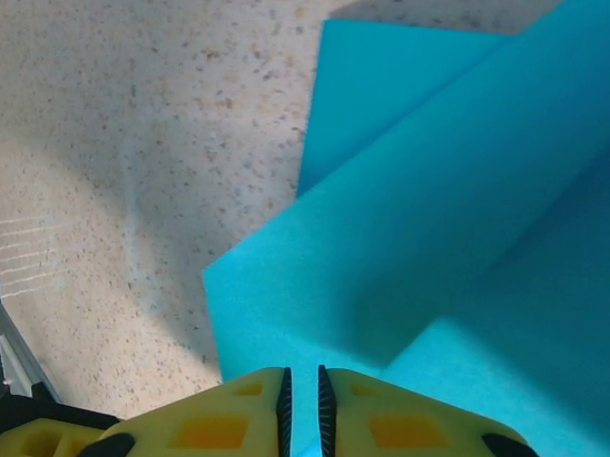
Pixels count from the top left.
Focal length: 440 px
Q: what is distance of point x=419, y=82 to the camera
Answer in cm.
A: Point x=419, y=82 has a depth from the camera of 9.9 centimetres.
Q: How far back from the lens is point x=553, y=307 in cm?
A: The range from the camera to point x=553, y=307 is 8.7 centimetres.
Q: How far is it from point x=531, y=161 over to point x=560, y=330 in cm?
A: The segment joining point x=531, y=161 and point x=560, y=330 has a length of 3.4 centimetres.
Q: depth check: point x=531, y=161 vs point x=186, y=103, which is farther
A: Of point x=531, y=161 and point x=186, y=103, the camera is farther from point x=186, y=103.
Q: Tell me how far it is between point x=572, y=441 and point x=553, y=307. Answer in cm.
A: Straight-line distance, point x=572, y=441 to point x=553, y=307: 2.9 centimetres.
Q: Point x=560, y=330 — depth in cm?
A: Looking through the camera, point x=560, y=330 is about 8.7 centimetres away.
